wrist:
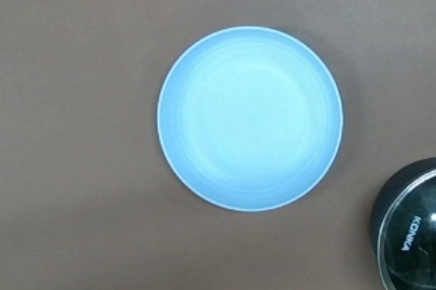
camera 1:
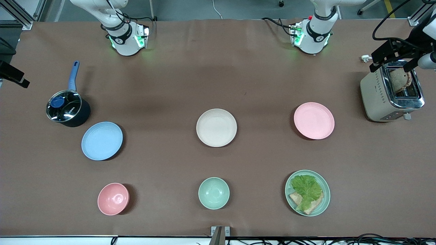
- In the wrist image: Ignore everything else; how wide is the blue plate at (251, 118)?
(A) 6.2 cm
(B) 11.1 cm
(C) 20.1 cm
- (C) 20.1 cm
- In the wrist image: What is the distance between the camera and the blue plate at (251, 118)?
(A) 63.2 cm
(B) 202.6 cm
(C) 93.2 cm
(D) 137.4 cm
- (A) 63.2 cm
